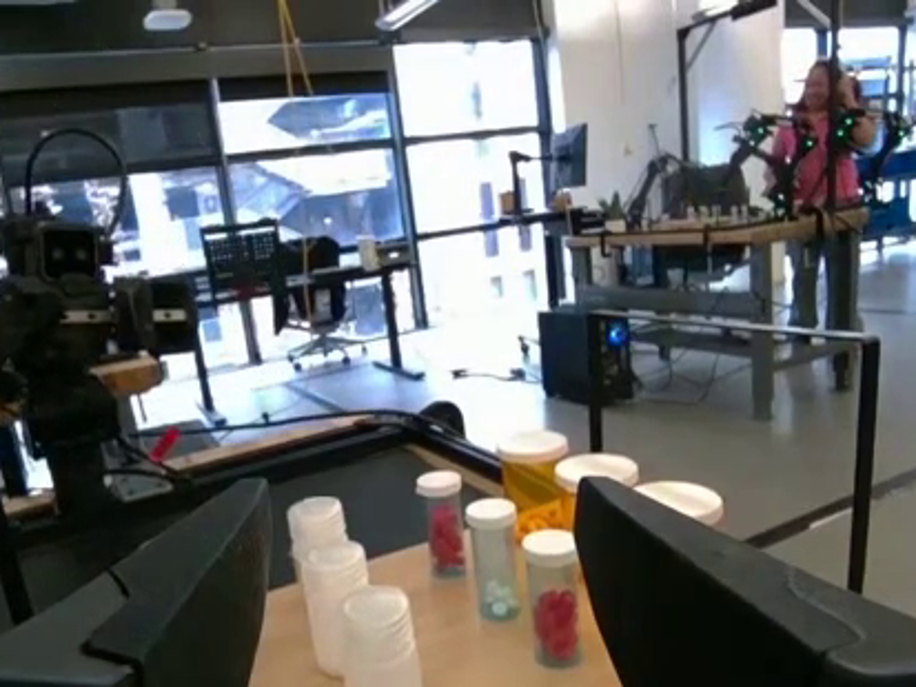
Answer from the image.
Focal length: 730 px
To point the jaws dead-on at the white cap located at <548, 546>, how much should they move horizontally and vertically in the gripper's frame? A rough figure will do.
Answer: Right by 3 in and down by 5 in.
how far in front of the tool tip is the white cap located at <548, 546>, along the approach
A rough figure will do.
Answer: ~8 in.
